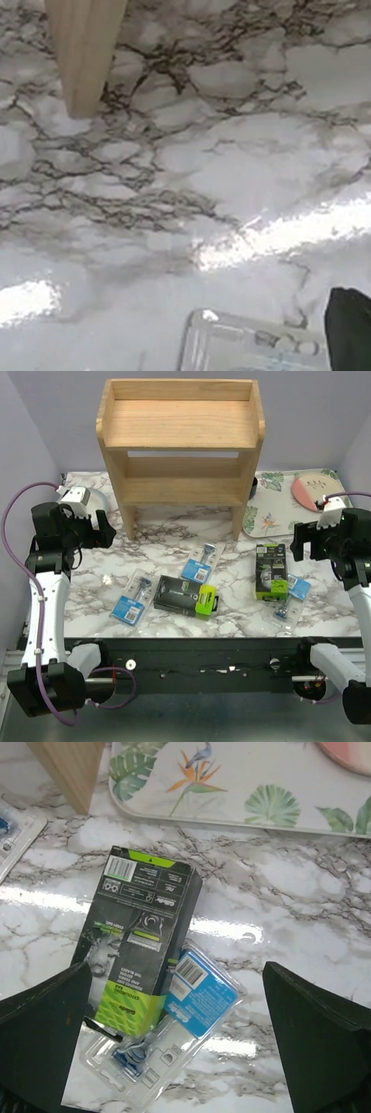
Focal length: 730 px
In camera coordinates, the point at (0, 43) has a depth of 394 millimeters.
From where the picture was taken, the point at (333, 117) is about 426 millimeters away.
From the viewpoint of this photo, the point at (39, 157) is 384 millimeters away.
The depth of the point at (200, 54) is 418 millimeters.
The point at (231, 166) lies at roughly 405 millimeters from the camera.
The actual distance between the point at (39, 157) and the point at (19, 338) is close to 95 millimeters.
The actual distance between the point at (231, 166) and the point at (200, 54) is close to 68 millimeters.
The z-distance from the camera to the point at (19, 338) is 360 millimeters.
